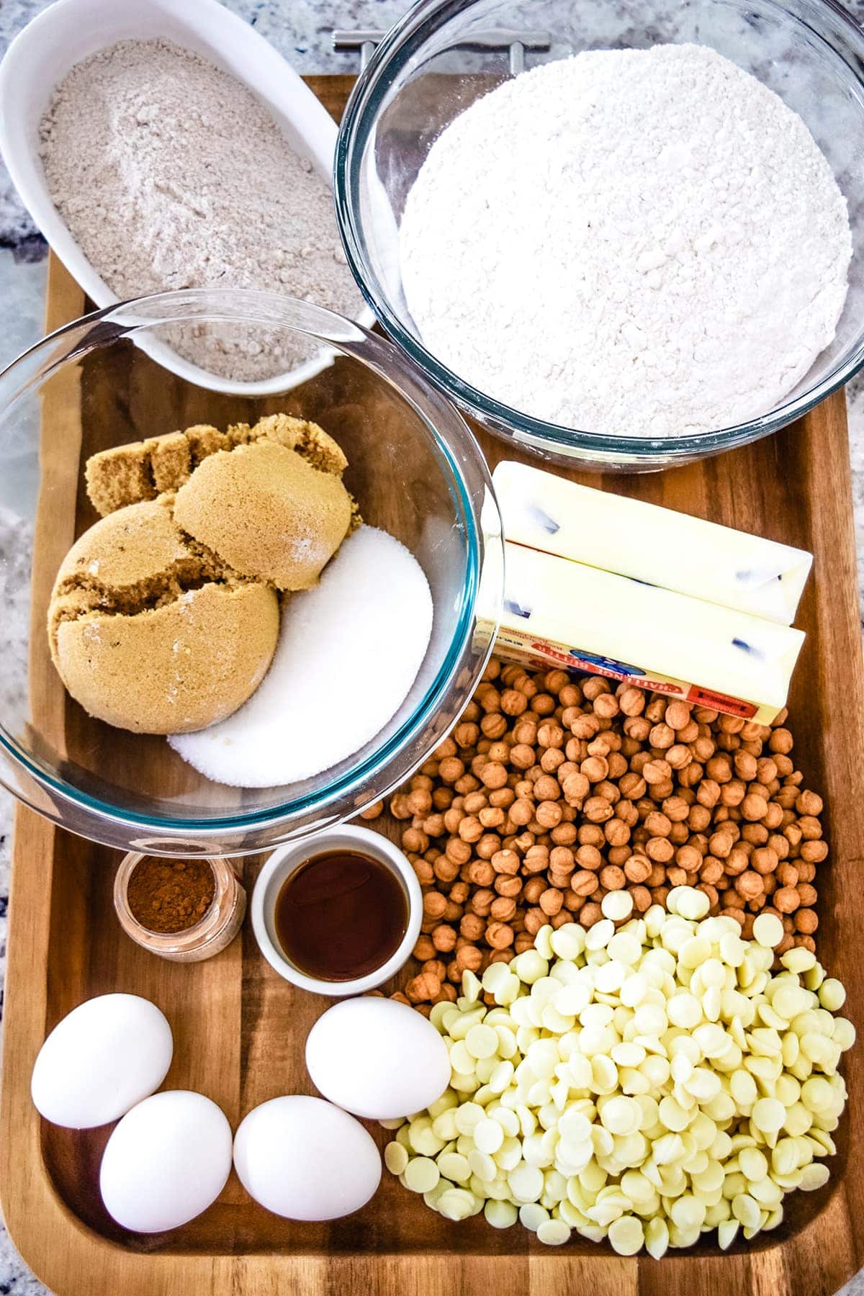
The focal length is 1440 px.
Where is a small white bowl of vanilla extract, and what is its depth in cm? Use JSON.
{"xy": [337, 911], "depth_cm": 56.8}
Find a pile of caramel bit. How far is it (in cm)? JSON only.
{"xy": [597, 818], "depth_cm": 56.1}
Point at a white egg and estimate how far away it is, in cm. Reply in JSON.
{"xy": [377, 1058], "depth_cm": 51.7}
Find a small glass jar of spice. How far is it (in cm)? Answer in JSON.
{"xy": [179, 905], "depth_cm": 54.6}
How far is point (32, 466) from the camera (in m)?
0.554
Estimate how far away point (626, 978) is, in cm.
53.6
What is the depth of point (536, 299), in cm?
52.8
